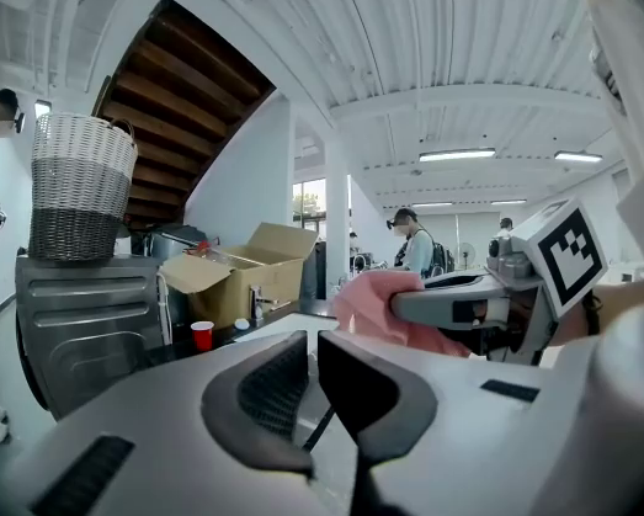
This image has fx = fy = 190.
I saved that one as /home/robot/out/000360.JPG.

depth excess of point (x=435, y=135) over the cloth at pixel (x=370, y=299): 2.09 m
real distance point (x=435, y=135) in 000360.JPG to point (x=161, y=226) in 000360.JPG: 3.66 m
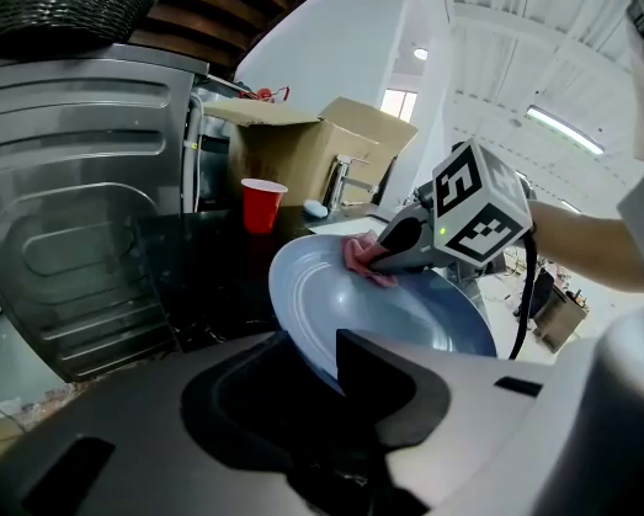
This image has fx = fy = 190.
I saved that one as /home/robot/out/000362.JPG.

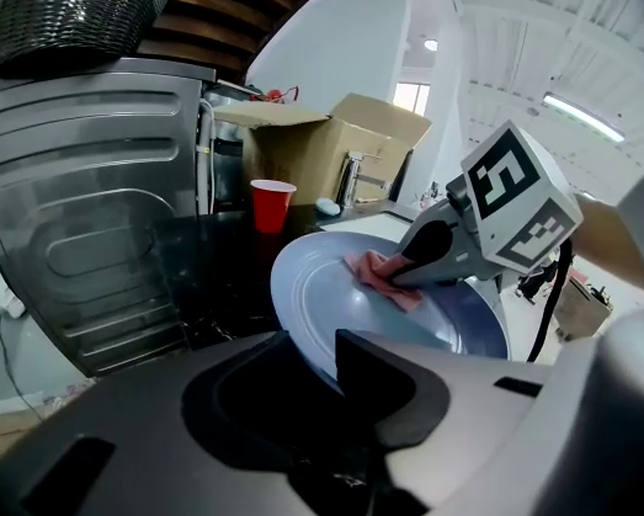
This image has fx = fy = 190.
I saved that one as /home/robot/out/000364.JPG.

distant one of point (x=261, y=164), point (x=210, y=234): point (x=261, y=164)
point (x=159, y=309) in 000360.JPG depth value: 0.57 m
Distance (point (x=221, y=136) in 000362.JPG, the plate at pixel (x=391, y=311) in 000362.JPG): 1.36 m
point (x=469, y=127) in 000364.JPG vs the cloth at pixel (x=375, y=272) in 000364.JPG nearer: the cloth at pixel (x=375, y=272) in 000364.JPG
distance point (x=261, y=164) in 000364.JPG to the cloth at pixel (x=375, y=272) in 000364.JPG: 0.64 m
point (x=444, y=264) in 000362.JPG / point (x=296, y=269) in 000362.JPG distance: 0.16 m
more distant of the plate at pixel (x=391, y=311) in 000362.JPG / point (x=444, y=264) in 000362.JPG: the plate at pixel (x=391, y=311) in 000362.JPG
